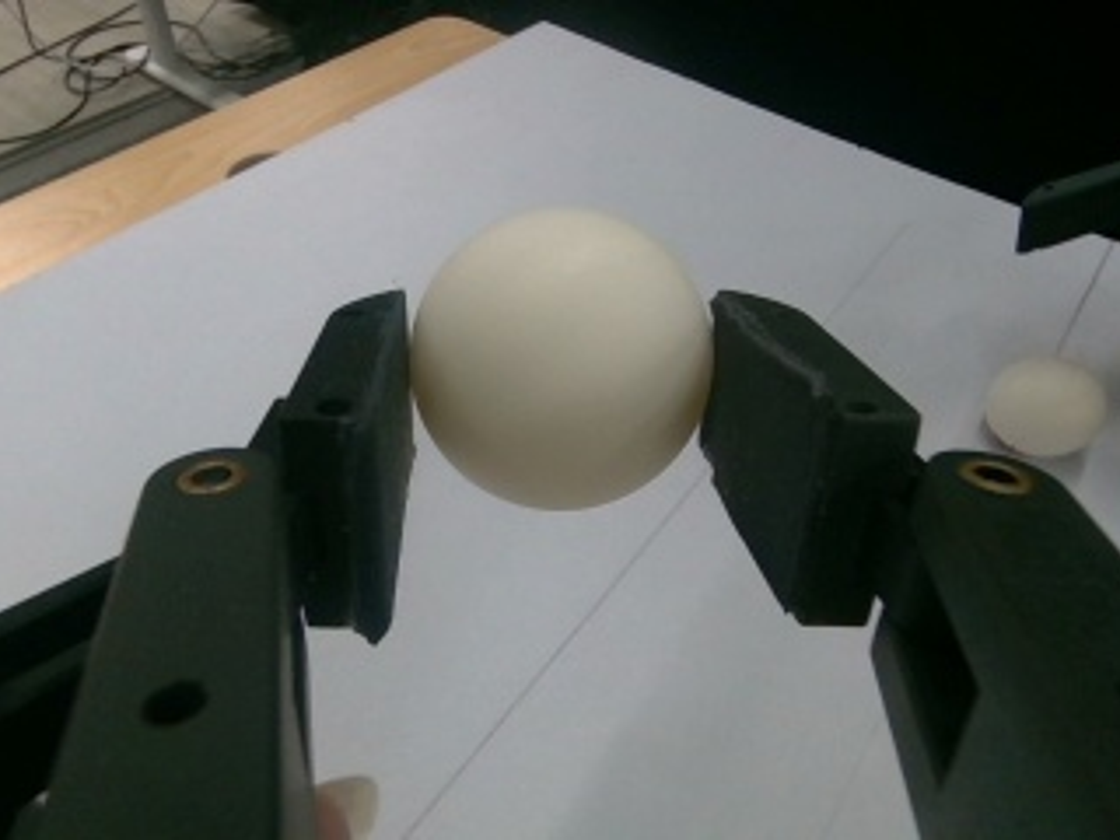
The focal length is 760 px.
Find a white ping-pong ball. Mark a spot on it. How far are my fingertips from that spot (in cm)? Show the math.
Where the fingertips would meet: pixel (543, 387), depth ≈ 10.8 cm
White ping-pong ball: pixel (1044, 400), depth ≈ 29.2 cm
Forward = object depth - fingertip depth = 29.2 - 10.8 = 18.4 cm
Right of the fingertips ≈ 20.2 cm
Down from the fingertips ≈ -0.3 cm
Distance = sqrt(forward^2 + right^2 + down^2) = sqrt(18.4^2 + 20.2^2 + (-0.3)^2) = 27.3 cm
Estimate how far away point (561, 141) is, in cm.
46.5
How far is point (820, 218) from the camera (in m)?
0.425
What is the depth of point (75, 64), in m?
1.884
